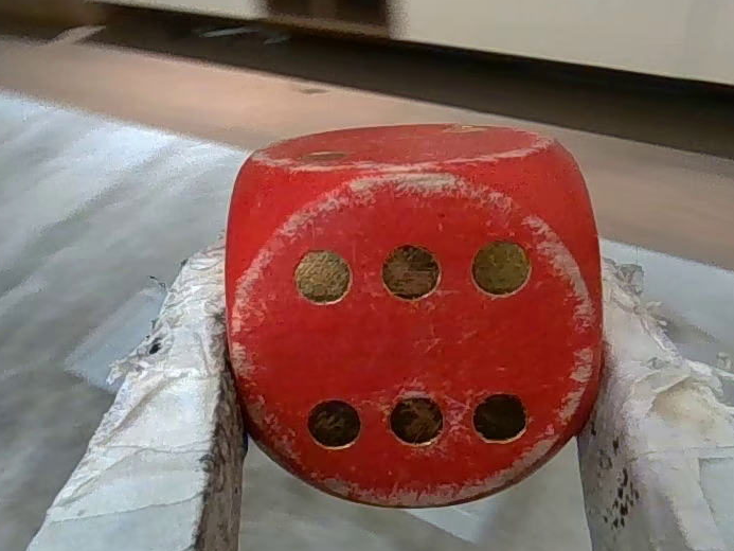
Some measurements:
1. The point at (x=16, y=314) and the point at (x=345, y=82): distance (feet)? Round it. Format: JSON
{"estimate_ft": 3}
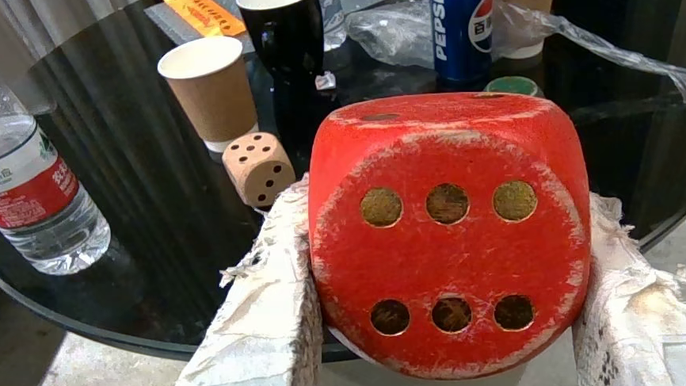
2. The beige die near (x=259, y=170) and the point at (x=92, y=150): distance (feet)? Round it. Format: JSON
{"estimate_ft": 1}
